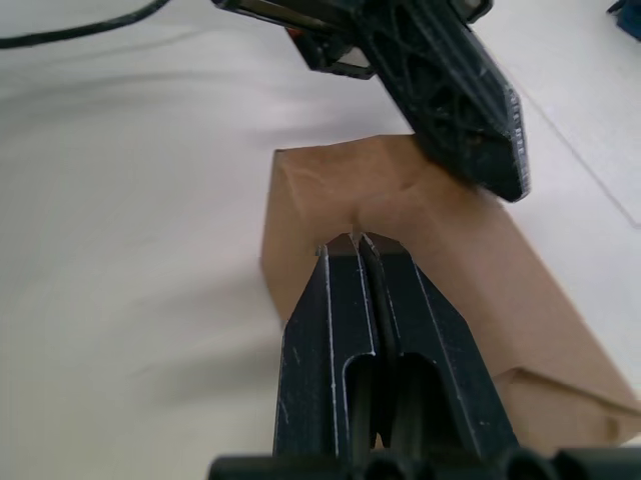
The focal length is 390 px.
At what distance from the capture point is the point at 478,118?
0.360 ft

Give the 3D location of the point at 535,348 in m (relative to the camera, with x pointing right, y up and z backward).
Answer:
(0.051, -0.027, -0.092)

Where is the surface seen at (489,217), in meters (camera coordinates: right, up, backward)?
(0.051, 0.006, -0.118)

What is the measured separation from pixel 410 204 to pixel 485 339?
0.042m

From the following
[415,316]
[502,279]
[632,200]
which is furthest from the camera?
[632,200]

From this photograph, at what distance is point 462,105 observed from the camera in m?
0.111

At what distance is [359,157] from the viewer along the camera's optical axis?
124mm

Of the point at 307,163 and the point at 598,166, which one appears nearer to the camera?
the point at 307,163

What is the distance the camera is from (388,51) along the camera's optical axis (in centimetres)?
11.7

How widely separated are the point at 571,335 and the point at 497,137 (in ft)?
0.184

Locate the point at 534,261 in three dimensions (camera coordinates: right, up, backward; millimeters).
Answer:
(63, -7, -114)

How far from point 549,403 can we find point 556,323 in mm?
22

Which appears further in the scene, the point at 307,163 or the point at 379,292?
the point at 307,163

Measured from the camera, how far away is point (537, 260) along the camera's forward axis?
0.115 metres

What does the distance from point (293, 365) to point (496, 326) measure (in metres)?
0.057

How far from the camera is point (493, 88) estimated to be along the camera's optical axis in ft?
0.354

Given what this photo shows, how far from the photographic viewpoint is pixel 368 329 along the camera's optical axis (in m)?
0.063

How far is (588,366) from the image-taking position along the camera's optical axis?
9.3 centimetres

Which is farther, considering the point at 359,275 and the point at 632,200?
the point at 632,200

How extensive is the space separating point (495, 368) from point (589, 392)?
0.023 m

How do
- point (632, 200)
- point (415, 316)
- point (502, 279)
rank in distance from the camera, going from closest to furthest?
point (415, 316) → point (502, 279) → point (632, 200)

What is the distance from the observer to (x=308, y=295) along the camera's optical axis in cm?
7.2

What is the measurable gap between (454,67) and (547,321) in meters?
0.073
